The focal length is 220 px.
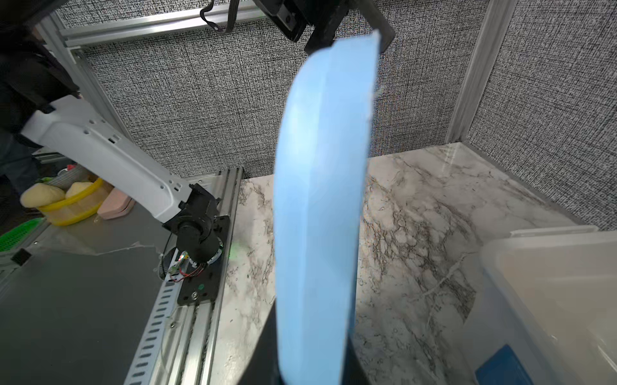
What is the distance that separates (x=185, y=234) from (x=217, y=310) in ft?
0.45

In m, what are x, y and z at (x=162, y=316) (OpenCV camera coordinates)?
(-0.242, 0.218, 0.381)

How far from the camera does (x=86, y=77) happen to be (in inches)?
20.38

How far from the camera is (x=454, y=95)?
67.3 centimetres

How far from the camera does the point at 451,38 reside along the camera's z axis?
0.58 m

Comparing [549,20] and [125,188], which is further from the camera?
[549,20]

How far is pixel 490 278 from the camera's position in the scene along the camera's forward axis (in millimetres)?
204

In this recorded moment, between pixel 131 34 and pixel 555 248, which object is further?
pixel 131 34

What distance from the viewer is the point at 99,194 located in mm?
613

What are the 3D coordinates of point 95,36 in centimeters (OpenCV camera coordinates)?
(-44.9, -30.7, 47.4)

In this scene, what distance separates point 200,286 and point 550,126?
82.6 centimetres

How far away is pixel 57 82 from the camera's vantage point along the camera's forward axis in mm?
277

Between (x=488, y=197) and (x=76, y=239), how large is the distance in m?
1.01

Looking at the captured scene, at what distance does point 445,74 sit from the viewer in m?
0.63

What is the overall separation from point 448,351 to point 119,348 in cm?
50.6

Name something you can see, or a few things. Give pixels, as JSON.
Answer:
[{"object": "lid", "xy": [320, 200]}]

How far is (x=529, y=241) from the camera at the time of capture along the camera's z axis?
8.79 inches

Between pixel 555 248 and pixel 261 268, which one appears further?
pixel 261 268
